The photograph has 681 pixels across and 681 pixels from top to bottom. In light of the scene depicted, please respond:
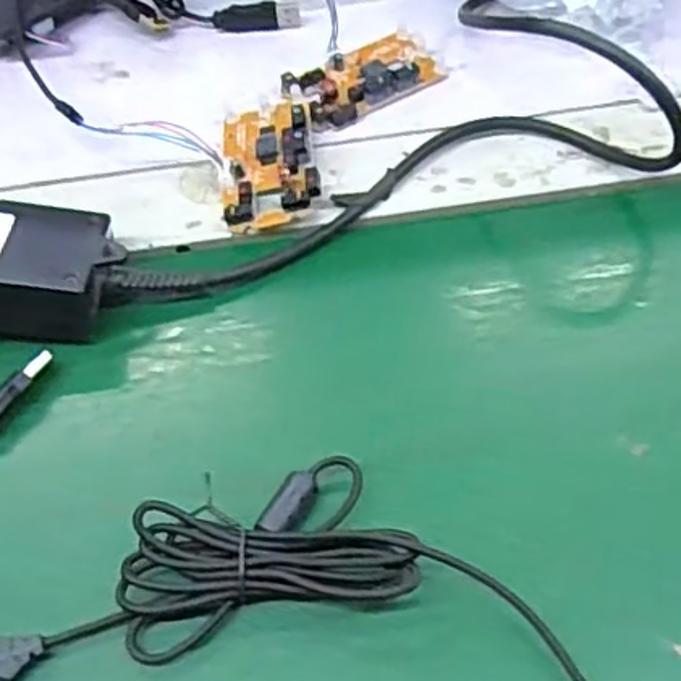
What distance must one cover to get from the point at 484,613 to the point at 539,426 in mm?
80

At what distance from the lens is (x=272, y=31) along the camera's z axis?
0.488m

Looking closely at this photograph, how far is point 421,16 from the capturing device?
0.482 m

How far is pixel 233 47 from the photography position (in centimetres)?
48.4

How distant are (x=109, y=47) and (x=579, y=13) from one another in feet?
0.812

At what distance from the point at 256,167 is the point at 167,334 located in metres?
0.096

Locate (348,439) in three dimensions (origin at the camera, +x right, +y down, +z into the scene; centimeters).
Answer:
(0.3, 3.8, 34.6)

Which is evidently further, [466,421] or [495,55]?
[495,55]

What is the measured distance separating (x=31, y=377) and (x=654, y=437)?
0.243m

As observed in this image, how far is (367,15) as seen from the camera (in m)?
0.482

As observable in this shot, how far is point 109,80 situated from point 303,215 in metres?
0.150

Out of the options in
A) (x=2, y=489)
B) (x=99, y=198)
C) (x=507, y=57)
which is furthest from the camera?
(x=507, y=57)

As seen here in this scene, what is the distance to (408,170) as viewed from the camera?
1.377ft

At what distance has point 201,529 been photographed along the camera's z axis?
0.313m

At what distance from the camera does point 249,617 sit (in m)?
0.305

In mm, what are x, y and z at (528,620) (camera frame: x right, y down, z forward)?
(61, 91, 295)

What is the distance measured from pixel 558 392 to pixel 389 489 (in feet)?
0.263

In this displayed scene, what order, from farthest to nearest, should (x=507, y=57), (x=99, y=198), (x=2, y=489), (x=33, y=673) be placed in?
(x=507, y=57) → (x=99, y=198) → (x=2, y=489) → (x=33, y=673)

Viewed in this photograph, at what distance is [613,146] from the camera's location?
1.398 ft

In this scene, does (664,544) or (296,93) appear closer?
(664,544)

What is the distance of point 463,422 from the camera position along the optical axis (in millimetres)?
349

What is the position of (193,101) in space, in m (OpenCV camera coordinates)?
(-0.075, -0.122, 0.458)

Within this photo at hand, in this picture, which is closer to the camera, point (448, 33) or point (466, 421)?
point (466, 421)
